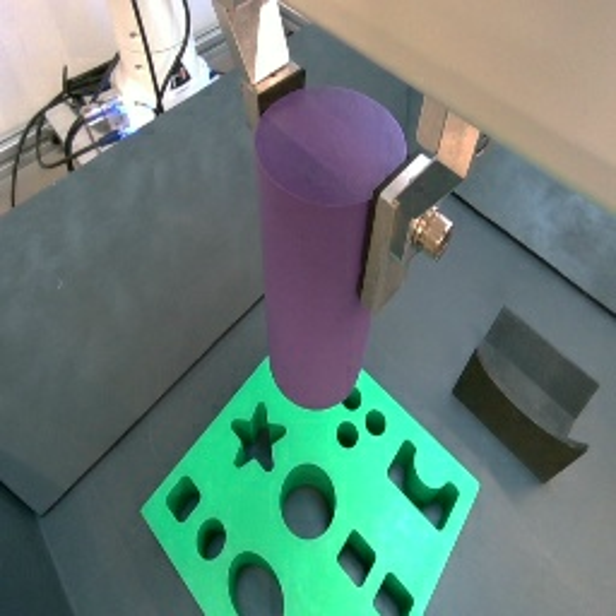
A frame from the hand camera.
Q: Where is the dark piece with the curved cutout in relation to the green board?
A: The dark piece with the curved cutout is lying on the grey surface to the right of the green board.
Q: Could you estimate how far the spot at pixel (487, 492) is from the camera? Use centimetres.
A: 40.7
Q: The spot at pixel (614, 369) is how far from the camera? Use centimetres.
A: 47.6
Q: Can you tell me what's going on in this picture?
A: A gripper is holding a purple cylinder above a green board with holes of various shapes, with a dark curved piece lying nearby on a grey surface.
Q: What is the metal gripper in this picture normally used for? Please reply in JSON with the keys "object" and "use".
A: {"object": "metal gripper", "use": "grasping and holding objects so they can be moved"}
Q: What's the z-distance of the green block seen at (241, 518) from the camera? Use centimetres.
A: 34.6
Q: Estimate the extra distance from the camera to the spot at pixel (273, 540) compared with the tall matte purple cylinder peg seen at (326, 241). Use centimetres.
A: 22.1
